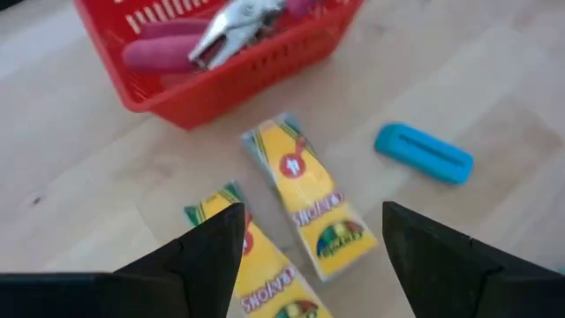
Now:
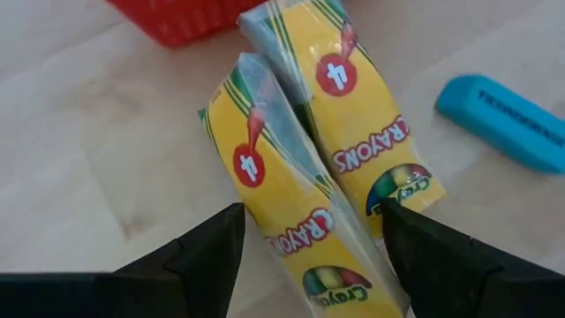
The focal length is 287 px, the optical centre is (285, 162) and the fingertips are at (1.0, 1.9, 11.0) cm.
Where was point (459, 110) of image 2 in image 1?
[388, 149]
